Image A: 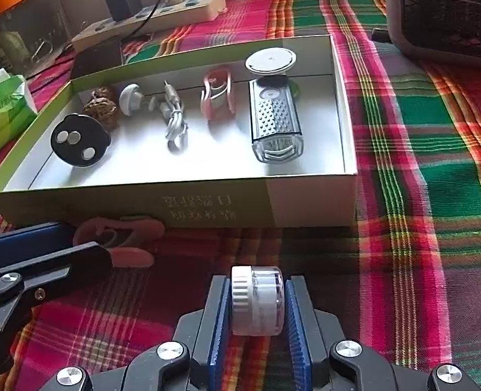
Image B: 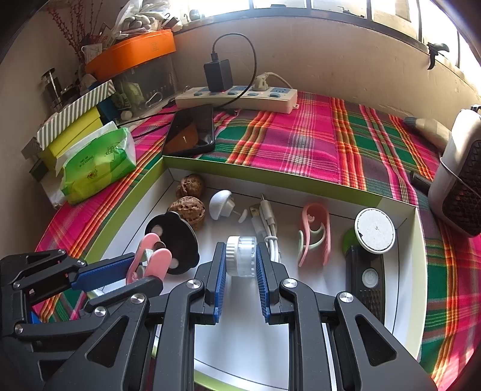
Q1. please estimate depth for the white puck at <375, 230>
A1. Roughly 3.8 in

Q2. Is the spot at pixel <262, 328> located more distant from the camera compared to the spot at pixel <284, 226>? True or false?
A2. False

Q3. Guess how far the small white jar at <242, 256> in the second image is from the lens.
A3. Roughly 4.1 in

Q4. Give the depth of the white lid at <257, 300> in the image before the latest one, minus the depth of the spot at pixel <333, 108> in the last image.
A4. -7.3 in

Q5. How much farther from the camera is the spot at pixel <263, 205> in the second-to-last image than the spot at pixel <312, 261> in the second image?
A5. 0.9 in

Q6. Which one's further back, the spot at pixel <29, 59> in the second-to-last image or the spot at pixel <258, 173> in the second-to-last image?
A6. The spot at pixel <29, 59> in the second-to-last image

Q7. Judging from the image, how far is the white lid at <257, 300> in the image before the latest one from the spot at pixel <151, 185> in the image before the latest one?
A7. Roughly 2.9 in

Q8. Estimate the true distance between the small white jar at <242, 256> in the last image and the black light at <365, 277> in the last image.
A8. Roughly 3.1 in

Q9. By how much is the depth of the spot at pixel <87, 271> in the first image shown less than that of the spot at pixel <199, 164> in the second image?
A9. 1.3 in

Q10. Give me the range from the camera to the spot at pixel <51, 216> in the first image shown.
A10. Roughly 7.2 in

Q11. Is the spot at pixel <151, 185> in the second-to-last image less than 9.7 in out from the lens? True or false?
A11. True

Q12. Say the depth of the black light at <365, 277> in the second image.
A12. Roughly 3.4 in

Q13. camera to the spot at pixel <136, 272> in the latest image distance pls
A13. Roughly 4.3 in

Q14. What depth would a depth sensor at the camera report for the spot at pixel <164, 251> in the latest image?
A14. Roughly 4.3 in

